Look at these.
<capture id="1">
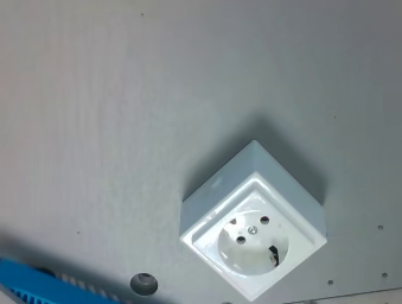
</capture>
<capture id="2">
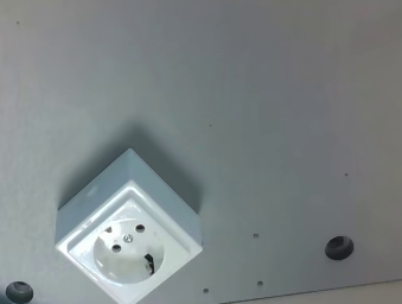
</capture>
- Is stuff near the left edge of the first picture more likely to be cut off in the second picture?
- yes
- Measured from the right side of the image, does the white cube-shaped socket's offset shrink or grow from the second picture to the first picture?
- shrink
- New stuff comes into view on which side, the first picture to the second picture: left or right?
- right
